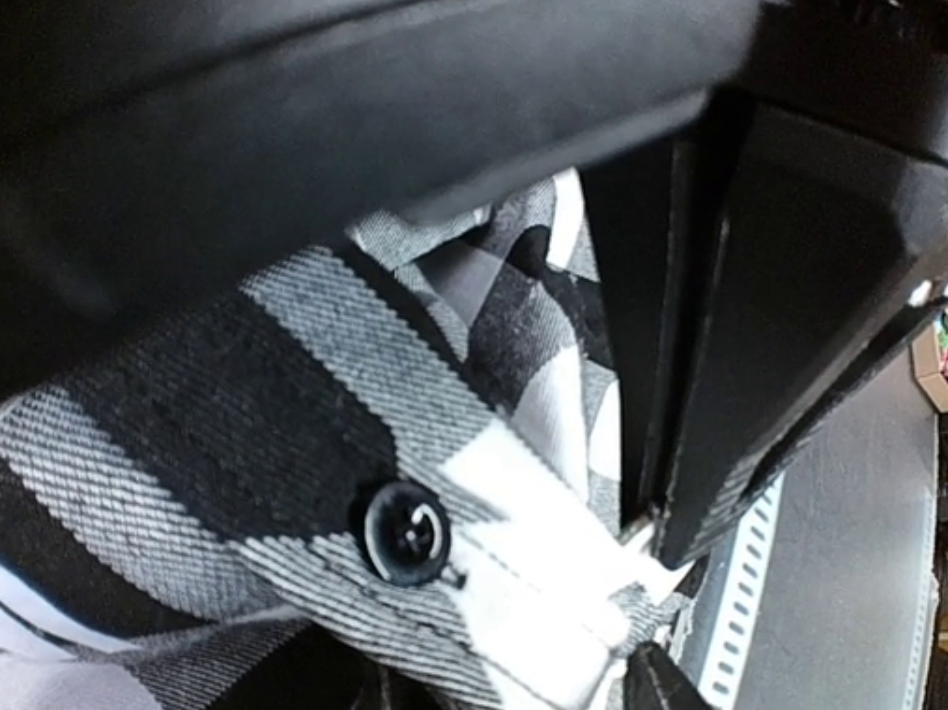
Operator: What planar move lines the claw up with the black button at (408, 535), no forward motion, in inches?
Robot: You point straight at the black button at (408, 535) after moving 0.5 in to the left and 1.4 in up.
